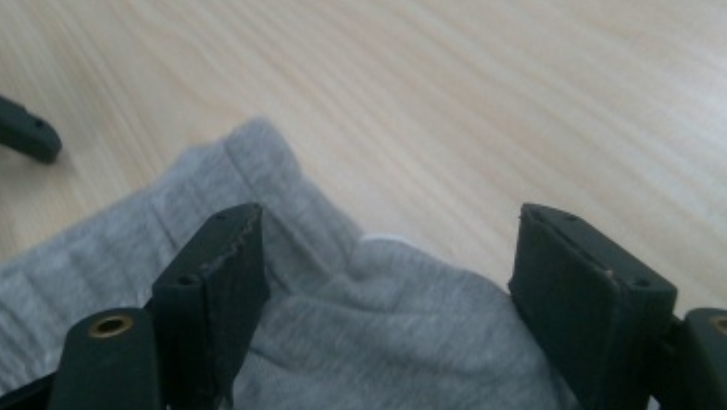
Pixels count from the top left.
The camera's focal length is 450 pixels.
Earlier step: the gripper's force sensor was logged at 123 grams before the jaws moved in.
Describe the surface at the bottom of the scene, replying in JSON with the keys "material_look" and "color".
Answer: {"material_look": "wood grain", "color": "light beige"}
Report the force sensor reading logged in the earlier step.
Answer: 123 grams
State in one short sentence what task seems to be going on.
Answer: The gripper seems to be handling a piece of grey fabric.
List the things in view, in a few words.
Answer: Grey fabric, black gripper jaws, dark object at left edge, tabletop
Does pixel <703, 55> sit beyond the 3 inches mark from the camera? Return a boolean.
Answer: true
